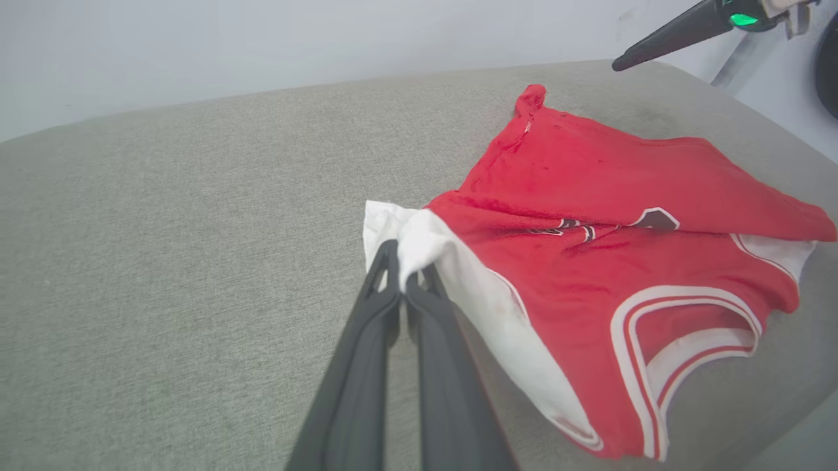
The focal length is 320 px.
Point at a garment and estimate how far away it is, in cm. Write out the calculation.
Position in the image: (618, 252)
Edges: (490, 145), (733, 356)
Apparent span = √((733 - 490)² + (356 - 145)²) = 322 px
Physical span ≈ 25.8 cm
Distance = focal length · physical span / apparent span = 320 · 25.8 / 322 = 25.6 cm
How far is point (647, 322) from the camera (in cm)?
21.9
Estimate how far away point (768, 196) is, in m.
0.277
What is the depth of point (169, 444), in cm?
16.6
